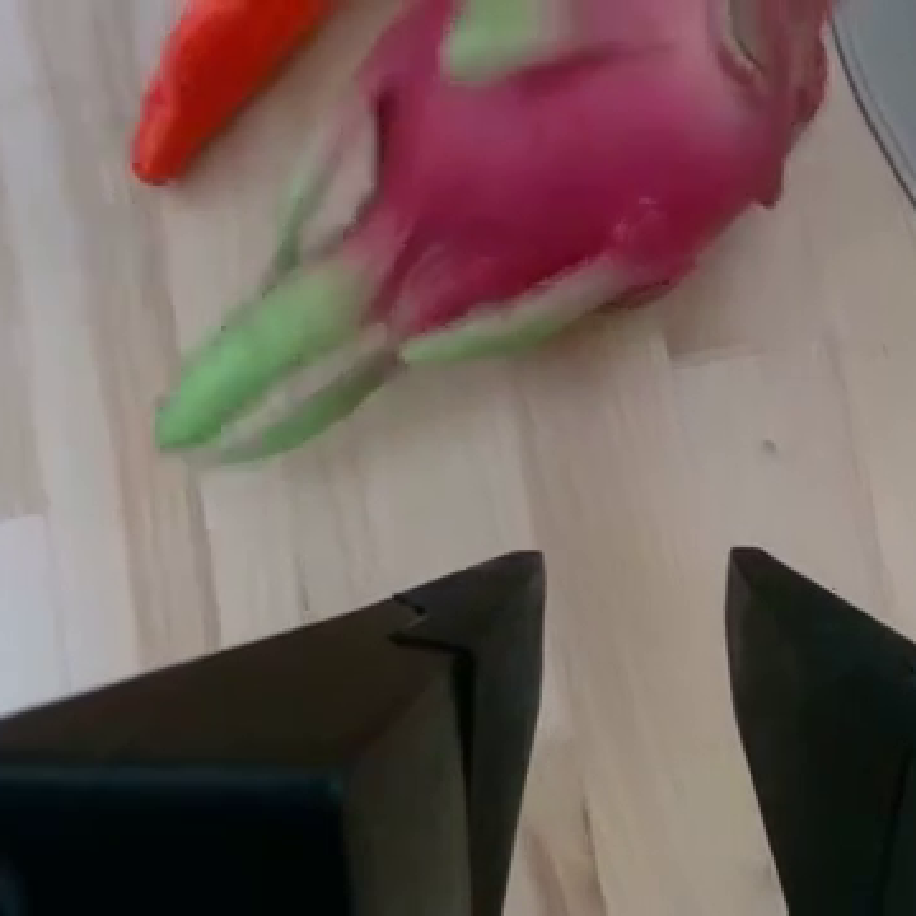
Query: Determine the lateral and vertical displacement of the end effector required to align it with the dragon fruit in the end effector's frame.
Result: Aligning the claw with the dragon fruit in the gripper frame takes 0.5cm left and 6.1cm up.
Query: Determine the lateral and vertical displacement of the end effector required to align it with the carrot at pixel (232, 39) in the end effector's frame.
Result: Aligning the claw with the carrot at pixel (232, 39) in the gripper frame takes 9.7cm left and 8.5cm up.
Query: Along the approach direction, how far is the carrot at pixel (232, 39) past the fingertips?
Result: In the pointing direction, the distance still to close between the jaws and the carrot at pixel (232, 39) is 15.3cm.
